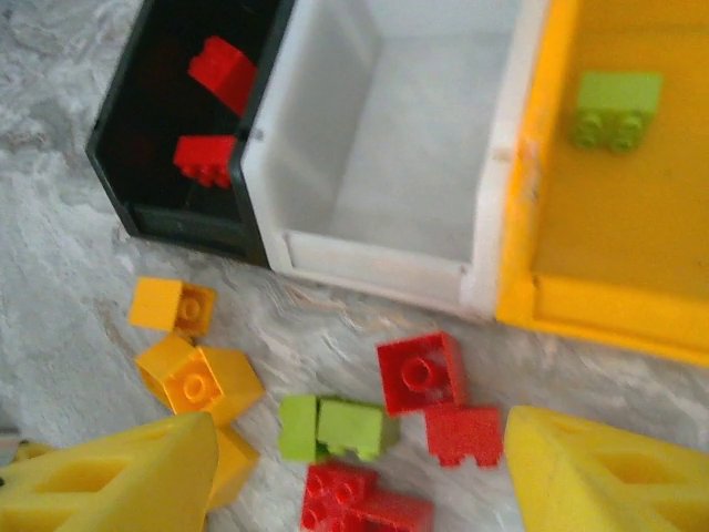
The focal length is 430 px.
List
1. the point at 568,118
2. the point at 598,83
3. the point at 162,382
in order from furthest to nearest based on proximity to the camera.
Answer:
the point at 162,382 > the point at 568,118 > the point at 598,83

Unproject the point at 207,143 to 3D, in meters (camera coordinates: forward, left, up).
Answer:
(0.279, 0.096, 0.080)

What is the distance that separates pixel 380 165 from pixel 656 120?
14.3 cm

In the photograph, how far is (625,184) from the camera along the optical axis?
20.8 centimetres

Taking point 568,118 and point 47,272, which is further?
point 47,272

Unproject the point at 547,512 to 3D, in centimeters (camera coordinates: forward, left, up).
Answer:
(7.5, -3.4, -4.3)

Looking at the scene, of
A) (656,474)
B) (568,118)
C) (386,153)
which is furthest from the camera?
(386,153)

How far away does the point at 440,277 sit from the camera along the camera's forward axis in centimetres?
19.4

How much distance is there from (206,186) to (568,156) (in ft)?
0.774

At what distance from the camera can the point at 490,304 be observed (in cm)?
18.4

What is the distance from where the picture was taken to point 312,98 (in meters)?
0.227

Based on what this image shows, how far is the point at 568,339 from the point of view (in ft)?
0.675

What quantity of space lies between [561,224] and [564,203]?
1.1cm

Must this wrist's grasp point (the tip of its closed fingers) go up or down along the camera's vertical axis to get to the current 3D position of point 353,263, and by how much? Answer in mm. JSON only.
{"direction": "up", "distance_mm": 37}

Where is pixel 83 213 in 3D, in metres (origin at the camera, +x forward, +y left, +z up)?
(0.365, 0.232, 0.045)

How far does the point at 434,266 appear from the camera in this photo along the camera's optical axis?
193mm

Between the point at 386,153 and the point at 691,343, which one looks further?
the point at 386,153

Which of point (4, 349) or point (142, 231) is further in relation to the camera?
point (4, 349)

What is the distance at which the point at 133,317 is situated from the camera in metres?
0.273

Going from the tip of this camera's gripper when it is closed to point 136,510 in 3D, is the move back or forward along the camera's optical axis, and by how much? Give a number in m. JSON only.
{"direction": "back", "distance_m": 0.030}

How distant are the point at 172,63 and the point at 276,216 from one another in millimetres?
152

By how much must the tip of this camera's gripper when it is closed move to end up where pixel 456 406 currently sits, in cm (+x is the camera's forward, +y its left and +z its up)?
(9.4, -4.3, -2.5)

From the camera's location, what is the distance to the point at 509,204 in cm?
15.4

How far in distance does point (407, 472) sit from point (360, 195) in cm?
15.7

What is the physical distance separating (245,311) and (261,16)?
0.664ft

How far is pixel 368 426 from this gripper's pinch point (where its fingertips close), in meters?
0.114

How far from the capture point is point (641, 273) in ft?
0.647
